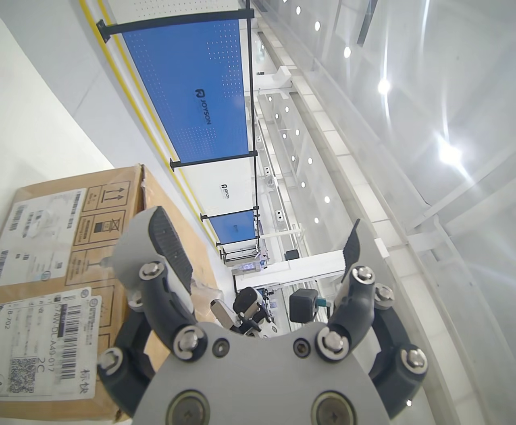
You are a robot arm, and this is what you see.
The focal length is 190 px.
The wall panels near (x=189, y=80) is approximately 0.916 meters in width.
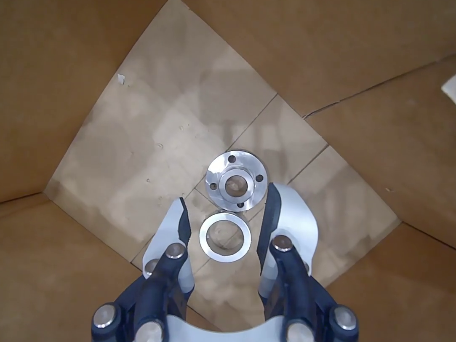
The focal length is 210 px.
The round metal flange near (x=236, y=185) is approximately 0.059 meters in width.
